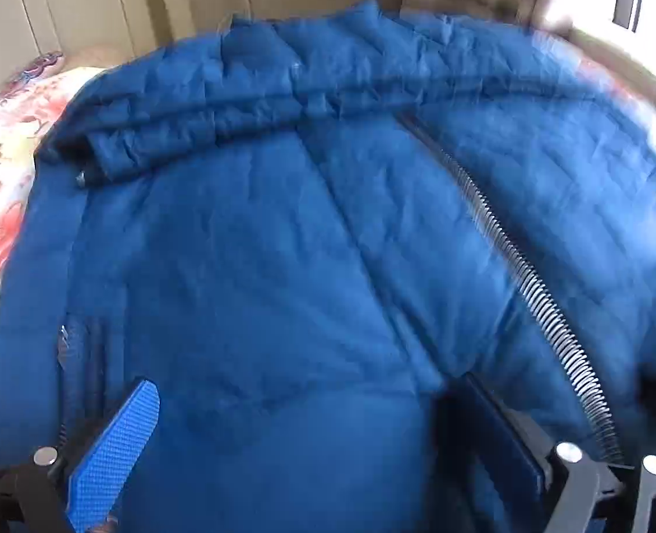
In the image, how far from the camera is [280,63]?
195 mm

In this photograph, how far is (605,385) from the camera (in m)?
0.09

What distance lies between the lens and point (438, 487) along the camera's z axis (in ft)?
0.27

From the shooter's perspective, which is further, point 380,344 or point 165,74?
point 165,74

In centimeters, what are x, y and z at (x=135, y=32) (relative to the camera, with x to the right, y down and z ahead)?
(-55.5, -70.7, 78.5)

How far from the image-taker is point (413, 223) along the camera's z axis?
5.54 inches

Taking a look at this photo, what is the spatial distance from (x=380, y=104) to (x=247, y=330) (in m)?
0.16

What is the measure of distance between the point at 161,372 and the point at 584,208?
0.651ft

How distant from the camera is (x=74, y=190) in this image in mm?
178

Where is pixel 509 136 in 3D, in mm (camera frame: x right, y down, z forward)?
(108, -77, 183)

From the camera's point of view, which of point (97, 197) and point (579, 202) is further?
point (97, 197)

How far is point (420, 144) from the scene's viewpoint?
0.18m

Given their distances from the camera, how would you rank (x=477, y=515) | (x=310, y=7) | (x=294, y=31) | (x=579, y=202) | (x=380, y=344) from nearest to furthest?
(x=477, y=515)
(x=380, y=344)
(x=579, y=202)
(x=294, y=31)
(x=310, y=7)

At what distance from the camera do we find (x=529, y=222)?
0.458 ft

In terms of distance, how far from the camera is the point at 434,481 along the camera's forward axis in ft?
0.27

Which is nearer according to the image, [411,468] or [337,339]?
[411,468]

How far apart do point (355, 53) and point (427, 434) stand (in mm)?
216

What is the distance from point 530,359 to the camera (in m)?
0.10

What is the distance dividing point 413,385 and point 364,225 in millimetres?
66

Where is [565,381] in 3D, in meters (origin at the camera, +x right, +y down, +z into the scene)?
(0.079, 0.036, 0.095)

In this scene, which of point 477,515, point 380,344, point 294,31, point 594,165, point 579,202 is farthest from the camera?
point 294,31

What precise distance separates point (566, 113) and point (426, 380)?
0.777ft

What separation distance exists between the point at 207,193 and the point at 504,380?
0.473 feet
